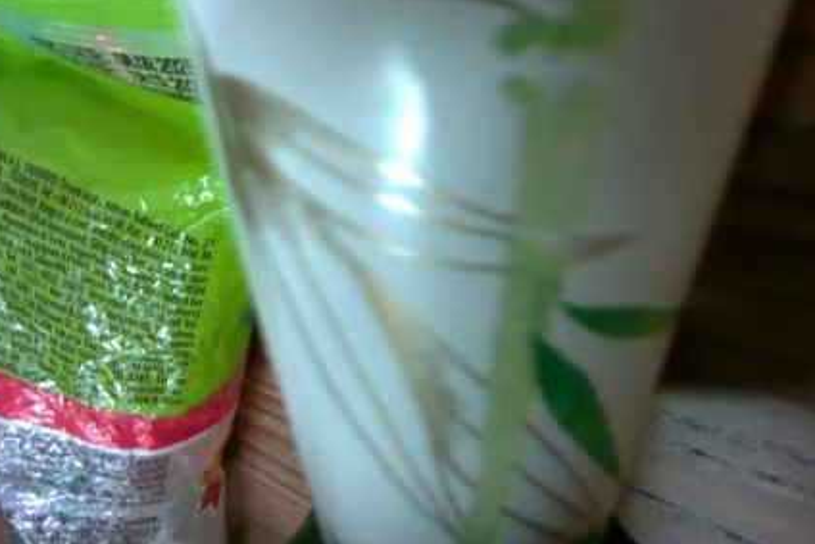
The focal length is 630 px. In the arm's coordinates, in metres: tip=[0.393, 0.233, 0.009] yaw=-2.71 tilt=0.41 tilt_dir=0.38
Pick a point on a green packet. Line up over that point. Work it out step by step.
Green packet: pixel (56, 329)
Spot straight below the gripper: (498, 376)
Error right in the image ≈ -0.068 m
Error up in the image ≈ 0.009 m
Image right, in the arm's axes = (cos(yaw), sin(yaw)) = (cos(-2.71), sin(-2.71)) = (-0.908, -0.418)
Image up, in the arm's axes = (-sin(yaw), cos(yaw)) = (0.418, -0.908)
Move = error right × image right + error up × image up = -0.068 × (-0.908, -0.418) + 0.009 × (0.418, -0.908) = (0.066, 0.020) m
Target = tip + move = (0.393, 0.233) + (0.066, 0.020) = (0.459, 0.253) m
Length of the move = √(0.066² + 0.020²) = 0.069 m
Already lined up (within 0.02 m)? 0.069 ≥ 0.02, so no
